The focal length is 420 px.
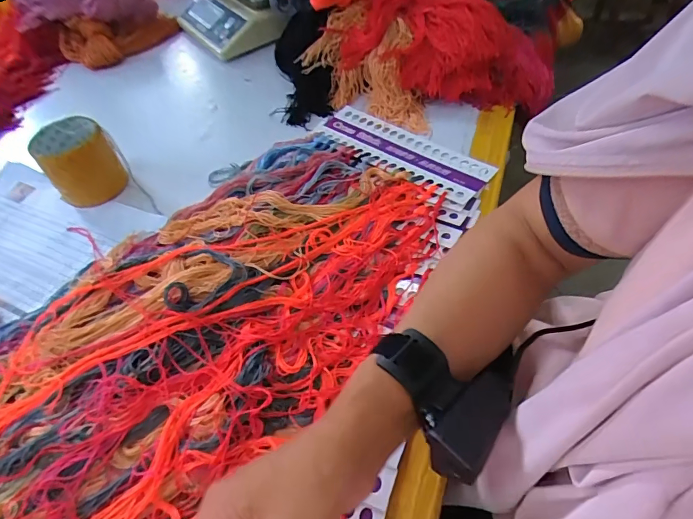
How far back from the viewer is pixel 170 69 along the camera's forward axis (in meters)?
0.794

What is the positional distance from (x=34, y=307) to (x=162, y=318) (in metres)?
0.188

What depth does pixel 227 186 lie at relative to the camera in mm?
511

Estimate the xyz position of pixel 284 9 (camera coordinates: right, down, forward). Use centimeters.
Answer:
(-11.0, -44.4, 75.4)

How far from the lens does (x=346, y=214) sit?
1.548 feet

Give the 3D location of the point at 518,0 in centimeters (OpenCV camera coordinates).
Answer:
(26.8, -40.5, 66.3)

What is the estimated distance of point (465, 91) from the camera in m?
0.582

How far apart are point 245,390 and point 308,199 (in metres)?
0.234

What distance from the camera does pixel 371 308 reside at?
409 mm

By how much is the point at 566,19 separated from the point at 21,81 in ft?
3.237

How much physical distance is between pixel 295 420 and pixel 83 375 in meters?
0.187

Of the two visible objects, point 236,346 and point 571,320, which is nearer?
point 236,346

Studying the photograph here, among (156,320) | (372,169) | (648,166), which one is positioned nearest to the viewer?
(648,166)

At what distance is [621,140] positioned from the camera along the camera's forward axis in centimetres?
20.8

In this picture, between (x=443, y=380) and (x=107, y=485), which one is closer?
(x=443, y=380)

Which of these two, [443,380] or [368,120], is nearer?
[443,380]

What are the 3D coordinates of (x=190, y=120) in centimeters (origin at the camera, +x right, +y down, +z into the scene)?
(-26.1, -23.2, 70.8)

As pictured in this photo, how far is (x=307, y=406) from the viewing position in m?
0.350

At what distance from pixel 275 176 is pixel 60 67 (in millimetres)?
625

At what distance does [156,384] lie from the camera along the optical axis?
353mm

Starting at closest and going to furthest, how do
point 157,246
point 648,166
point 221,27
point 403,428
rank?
point 648,166, point 403,428, point 157,246, point 221,27

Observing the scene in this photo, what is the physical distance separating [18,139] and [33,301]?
39.5 cm

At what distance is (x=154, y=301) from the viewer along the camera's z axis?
0.406m
